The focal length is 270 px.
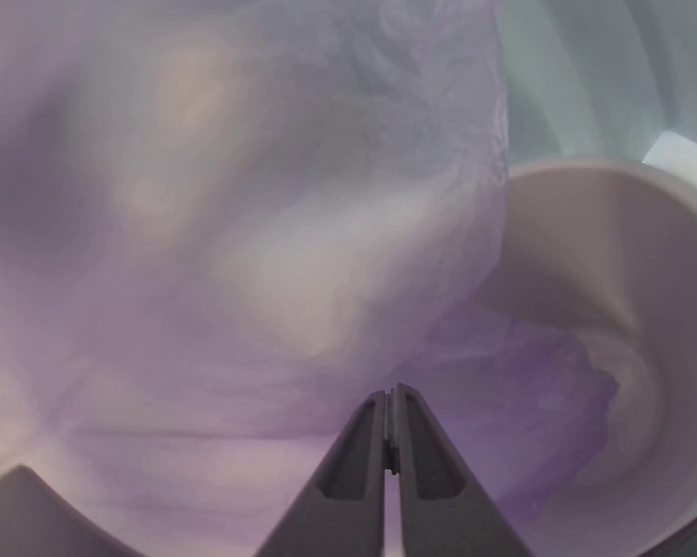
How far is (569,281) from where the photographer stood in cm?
18.0

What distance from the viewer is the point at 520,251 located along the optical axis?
184 millimetres

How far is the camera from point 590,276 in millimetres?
158

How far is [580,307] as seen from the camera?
195mm

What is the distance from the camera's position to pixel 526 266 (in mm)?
192

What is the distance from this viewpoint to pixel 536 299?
0.688ft

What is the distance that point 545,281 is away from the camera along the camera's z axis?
194mm

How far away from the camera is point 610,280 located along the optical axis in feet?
0.463
